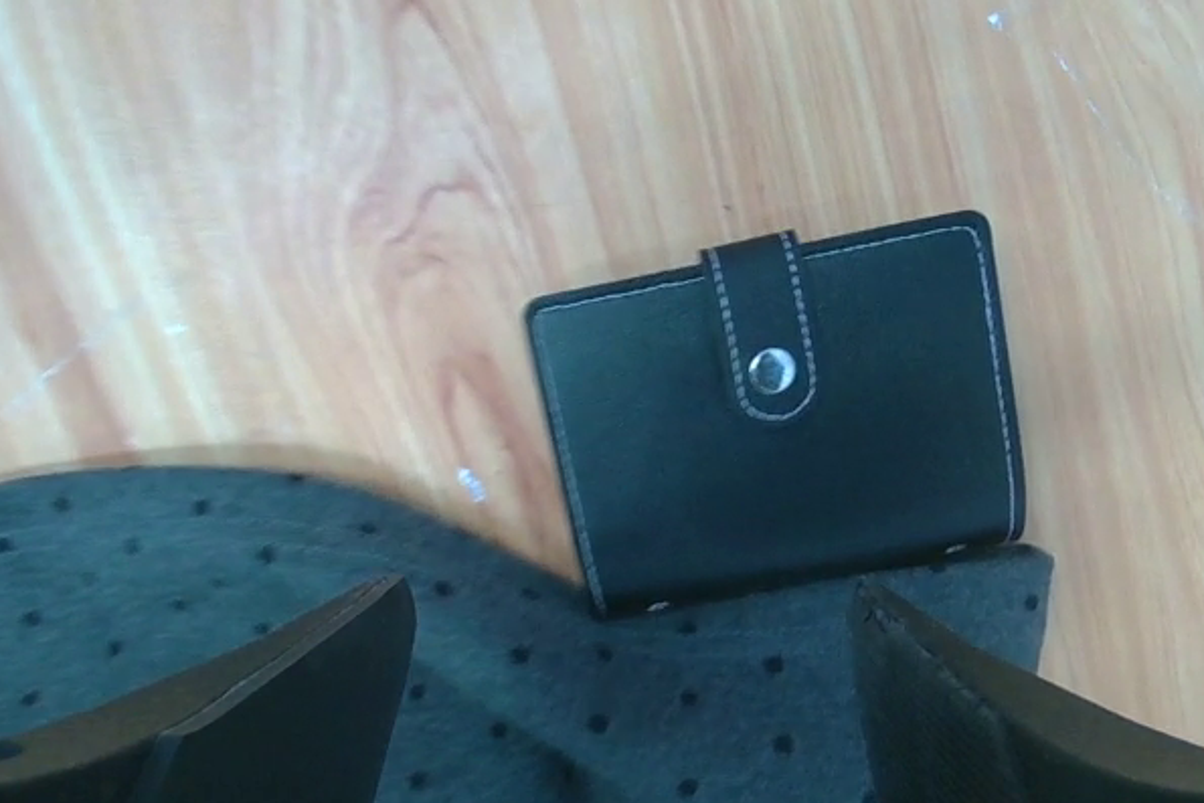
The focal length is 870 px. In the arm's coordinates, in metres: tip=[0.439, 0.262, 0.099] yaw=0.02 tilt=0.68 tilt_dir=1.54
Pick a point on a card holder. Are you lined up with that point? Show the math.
Card holder: pixel (774, 383)
Going straight down, the gripper lands at: (623, 520)
Error right in the image ≈ 0.034 m
Error up in the image ≈ 0.033 m
Image right, in the arm's axes = (cos(yaw), sin(yaw)) = (cos(0.02), sin(0.02)) = (1.000, 0.020)
Image up, in the arm's axes = (-sin(yaw), cos(yaw)) = (-0.020, 1.000)
Move = error right × image right + error up × image up = 0.034 × (1.000, 0.020) + 0.033 × (-0.020, 1.000) = (0.033, 0.034) m
New position = tip + move = (0.439, 0.262) + (0.033, 0.034) = (0.472, 0.296) m
Distance to move = √(0.033² + 0.034²) = 0.047 m
Lined up (within 0.02 m)? 0.047 ≥ 0.02, so no
